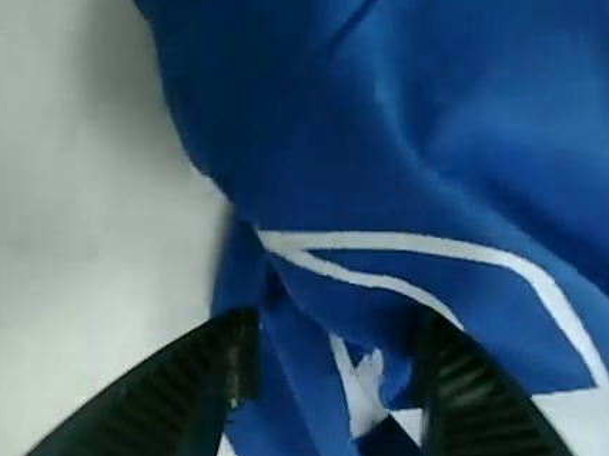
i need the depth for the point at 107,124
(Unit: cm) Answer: 14.7
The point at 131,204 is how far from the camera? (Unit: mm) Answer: 151
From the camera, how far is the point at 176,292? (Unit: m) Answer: 0.157
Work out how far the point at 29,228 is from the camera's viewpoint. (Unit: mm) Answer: 149
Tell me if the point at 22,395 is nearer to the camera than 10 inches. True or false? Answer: True
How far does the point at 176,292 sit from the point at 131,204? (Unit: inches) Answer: 0.9
